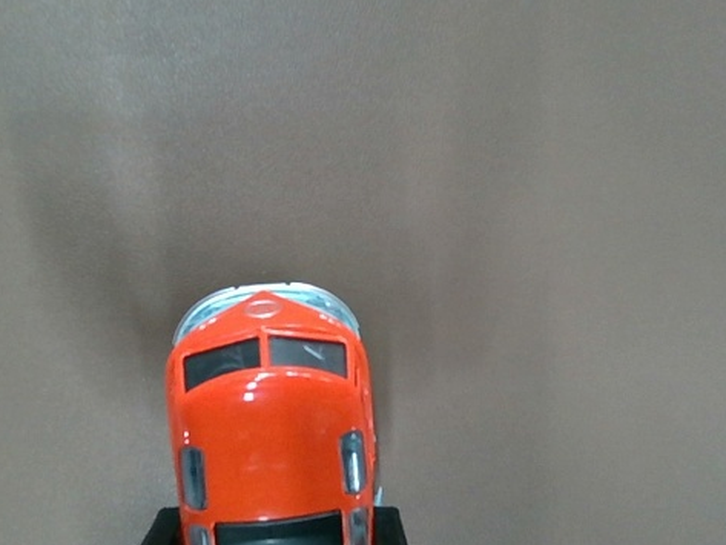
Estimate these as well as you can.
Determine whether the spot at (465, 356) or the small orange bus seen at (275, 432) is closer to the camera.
Should be the small orange bus seen at (275, 432).

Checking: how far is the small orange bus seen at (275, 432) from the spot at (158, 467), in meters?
That's roughly 0.066 m.

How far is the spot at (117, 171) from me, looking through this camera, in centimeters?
The camera is 15.6 cm from the spot at (117, 171).

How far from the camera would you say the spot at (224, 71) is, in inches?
The depth is 6.2 in.

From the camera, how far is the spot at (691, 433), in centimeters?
Somewhere near 19.8 cm.

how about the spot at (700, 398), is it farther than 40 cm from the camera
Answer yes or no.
no

